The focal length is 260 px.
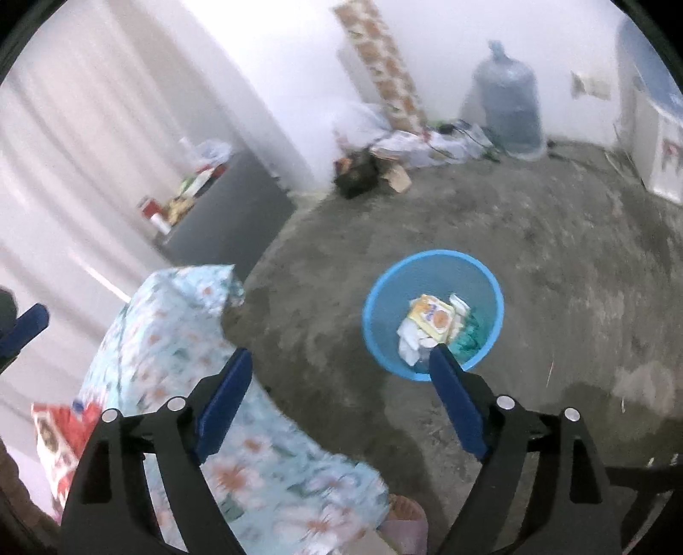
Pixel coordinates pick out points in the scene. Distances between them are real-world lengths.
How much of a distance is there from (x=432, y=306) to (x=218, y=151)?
118.3 centimetres

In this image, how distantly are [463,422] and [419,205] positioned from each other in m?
0.93

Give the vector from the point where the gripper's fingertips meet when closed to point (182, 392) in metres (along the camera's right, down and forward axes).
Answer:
(-0.176, 0.089, 0.111)

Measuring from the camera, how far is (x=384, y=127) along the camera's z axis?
3.726 ft

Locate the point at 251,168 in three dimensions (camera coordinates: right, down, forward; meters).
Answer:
(-0.381, -0.491, 1.037)

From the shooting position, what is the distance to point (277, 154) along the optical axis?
1.16 m

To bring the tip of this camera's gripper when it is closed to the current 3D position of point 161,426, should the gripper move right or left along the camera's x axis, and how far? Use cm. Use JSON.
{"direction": "left", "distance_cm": 5.2}

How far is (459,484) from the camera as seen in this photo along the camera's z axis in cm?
39.3

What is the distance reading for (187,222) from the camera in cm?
88.7

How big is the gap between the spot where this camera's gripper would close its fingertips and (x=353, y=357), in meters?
0.59

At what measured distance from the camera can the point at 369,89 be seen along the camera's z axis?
3.752 feet

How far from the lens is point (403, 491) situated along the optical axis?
1.424ft

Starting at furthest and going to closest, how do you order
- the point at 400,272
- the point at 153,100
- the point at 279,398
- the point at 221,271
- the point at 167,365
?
1. the point at 153,100
2. the point at 279,398
3. the point at 221,271
4. the point at 400,272
5. the point at 167,365

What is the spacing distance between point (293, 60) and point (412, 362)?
1286 millimetres

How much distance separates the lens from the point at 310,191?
1297 millimetres

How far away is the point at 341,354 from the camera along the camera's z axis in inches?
28.06

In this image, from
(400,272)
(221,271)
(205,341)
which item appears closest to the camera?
(205,341)

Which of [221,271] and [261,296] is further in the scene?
[261,296]

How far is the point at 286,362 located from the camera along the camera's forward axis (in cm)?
78.2

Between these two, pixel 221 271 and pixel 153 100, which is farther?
pixel 153 100

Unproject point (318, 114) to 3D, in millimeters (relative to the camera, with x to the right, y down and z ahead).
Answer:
(-96, -799, 1083)

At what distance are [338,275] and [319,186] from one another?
568 millimetres

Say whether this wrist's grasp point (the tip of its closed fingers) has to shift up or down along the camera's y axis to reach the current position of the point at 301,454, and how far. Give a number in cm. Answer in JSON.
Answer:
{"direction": "down", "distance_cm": 18.0}

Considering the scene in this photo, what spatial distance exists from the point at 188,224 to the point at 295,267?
0.46 m

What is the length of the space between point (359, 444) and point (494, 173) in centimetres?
101.2

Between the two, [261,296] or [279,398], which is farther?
[261,296]

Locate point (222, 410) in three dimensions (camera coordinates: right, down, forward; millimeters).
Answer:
(-38, 43, 74)
